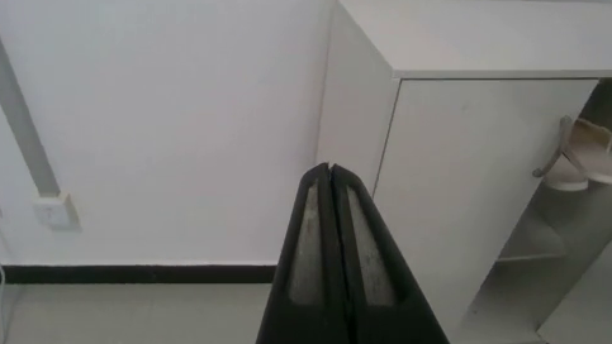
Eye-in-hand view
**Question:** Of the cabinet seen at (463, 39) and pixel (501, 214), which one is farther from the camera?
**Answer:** Pixel (501, 214).

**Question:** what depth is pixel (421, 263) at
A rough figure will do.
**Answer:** 51 centimetres.

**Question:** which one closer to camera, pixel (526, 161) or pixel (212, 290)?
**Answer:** Pixel (526, 161).

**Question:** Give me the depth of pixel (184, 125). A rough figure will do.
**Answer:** 65 centimetres.

